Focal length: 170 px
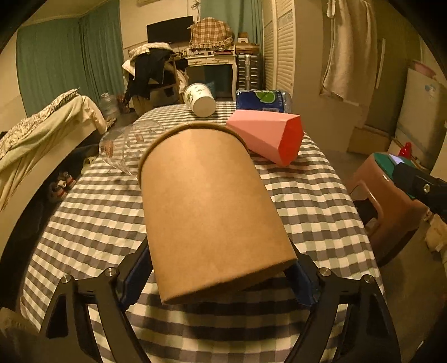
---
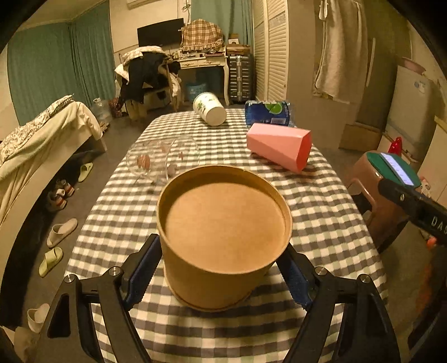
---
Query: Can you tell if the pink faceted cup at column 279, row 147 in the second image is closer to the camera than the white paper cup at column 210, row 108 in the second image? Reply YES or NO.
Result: YES
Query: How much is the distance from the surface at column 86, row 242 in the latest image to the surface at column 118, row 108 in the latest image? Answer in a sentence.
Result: The surface at column 86, row 242 in the latest image and the surface at column 118, row 108 in the latest image sit about 214.7 centimeters from each other.
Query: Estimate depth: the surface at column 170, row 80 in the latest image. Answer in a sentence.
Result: The depth of the surface at column 170, row 80 in the latest image is 149.9 centimeters.
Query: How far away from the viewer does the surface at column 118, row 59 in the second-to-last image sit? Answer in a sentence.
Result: The scene depth at the surface at column 118, row 59 in the second-to-last image is 198.0 centimeters.
